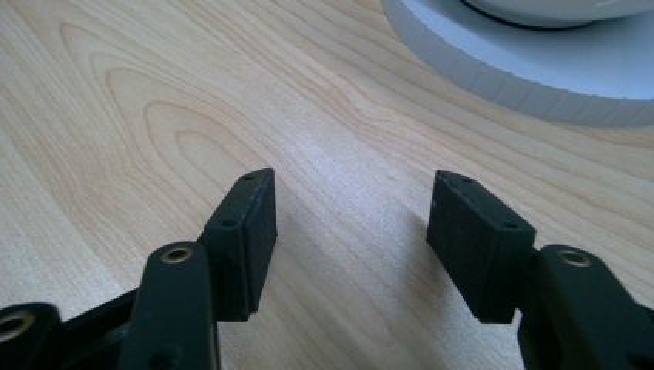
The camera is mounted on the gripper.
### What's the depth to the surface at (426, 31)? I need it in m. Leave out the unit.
0.139

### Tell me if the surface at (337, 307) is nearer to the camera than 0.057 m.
no

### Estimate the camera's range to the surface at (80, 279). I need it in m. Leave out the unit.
0.101

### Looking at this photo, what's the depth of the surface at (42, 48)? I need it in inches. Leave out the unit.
6.0

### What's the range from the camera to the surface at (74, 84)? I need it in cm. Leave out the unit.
14.1

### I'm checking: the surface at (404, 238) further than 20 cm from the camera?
no

